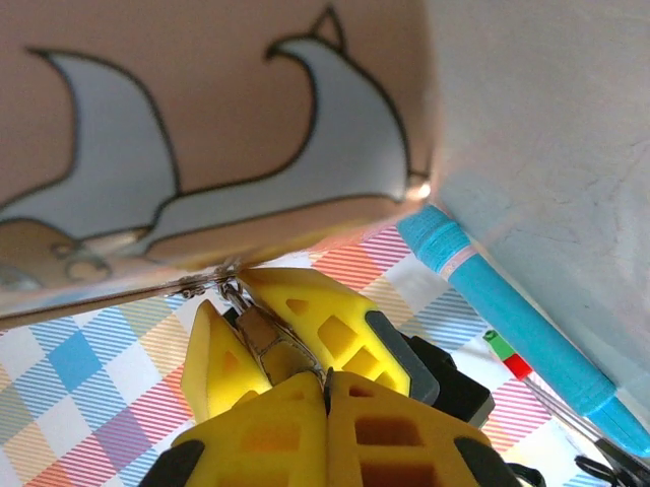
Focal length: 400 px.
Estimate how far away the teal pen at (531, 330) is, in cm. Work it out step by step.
Real size ≈ 3.3 cm
Endpoints: (513, 349), (545, 317)
Size in pixels = √((545 - 513)² + (349 - 317)²) = 45 px
Distance from the camera = focal length × real size / size in pixels = 400 × 3.3 / 45 = 29.3 cm
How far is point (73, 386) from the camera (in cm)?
75.1
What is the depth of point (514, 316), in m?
0.30
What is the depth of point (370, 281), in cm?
68.7
